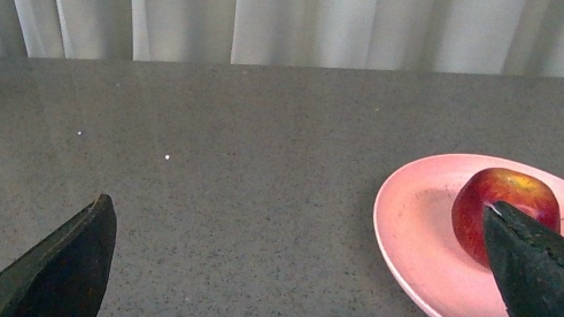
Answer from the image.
Q1. how much do we shift the wrist sideways to center the fingers on the apple
(a) 0.18 m to the right
(b) 0.18 m to the left
A1. (a)

Q2. camera to the apple distance pls
(a) 0.55 m
(b) 0.36 m
A2. (b)

